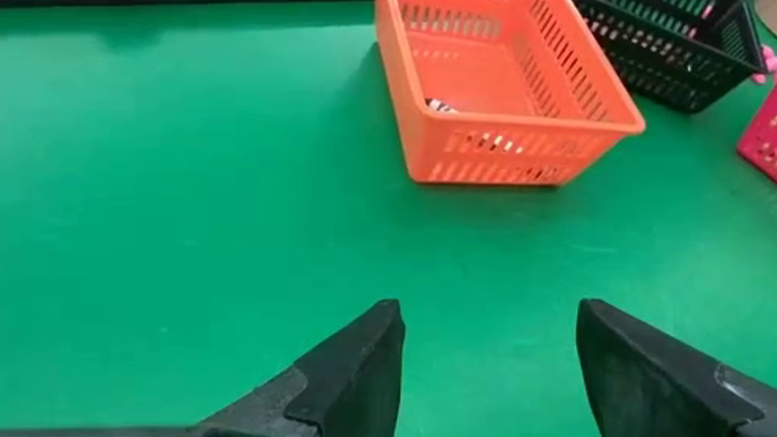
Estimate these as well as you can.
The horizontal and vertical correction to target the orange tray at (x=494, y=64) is 2.3 centimeters right and 4.6 centimeters up.
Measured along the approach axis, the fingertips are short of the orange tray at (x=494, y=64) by 25.4 centimeters.
